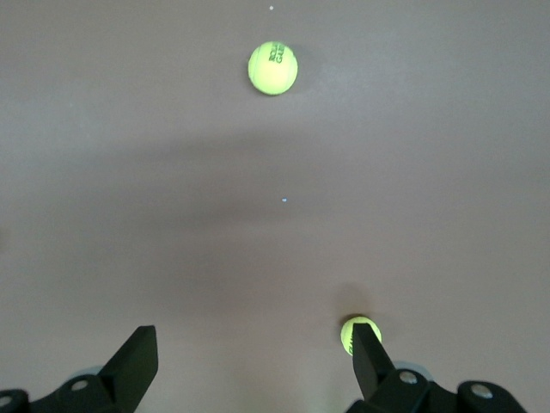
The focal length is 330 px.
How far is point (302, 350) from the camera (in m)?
0.627
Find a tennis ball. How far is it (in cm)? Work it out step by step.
Location: (271, 64)
Endpoints: (248, 68), (297, 68)
Size in the image = 297 − 248 = 49 px
Real size ≈ 6.6 cm
Distance from the camera = focal length × real size ÷ size in the image = 330 × 6.6 ÷ 49 = 44.4 cm
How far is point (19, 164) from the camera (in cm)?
54.0
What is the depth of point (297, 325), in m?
0.612
